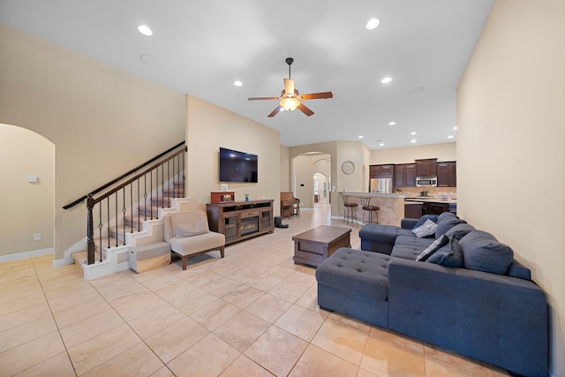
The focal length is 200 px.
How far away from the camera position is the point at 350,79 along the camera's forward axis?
11.6 ft

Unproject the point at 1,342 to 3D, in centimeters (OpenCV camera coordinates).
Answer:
(-237, 129, 167)

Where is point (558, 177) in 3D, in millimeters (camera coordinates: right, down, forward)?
(1676, -70, 1203)

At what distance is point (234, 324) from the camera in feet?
6.16

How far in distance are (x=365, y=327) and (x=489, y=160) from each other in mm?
2270

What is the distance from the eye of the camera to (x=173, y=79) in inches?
139

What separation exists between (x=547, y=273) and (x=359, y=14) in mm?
2762

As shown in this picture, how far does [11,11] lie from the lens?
2.19 metres

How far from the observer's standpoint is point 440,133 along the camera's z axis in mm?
7125

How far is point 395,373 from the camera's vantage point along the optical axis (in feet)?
4.49

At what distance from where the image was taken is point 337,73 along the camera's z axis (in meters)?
3.36

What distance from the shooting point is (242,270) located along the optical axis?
3.08 metres

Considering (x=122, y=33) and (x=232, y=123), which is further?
(x=232, y=123)

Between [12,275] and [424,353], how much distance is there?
5.17 metres

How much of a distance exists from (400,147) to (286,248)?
8295 millimetres

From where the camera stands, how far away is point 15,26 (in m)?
2.40

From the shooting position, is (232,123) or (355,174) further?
(355,174)

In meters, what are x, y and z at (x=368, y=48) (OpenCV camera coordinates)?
(1.19, -1.94, 2.73)

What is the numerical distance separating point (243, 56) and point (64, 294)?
386cm

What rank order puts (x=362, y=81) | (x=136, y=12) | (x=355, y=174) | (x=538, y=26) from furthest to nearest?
(x=355, y=174) → (x=362, y=81) → (x=136, y=12) → (x=538, y=26)

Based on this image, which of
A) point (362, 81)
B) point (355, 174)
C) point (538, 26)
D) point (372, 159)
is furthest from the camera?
point (372, 159)

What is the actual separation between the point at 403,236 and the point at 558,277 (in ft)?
7.12
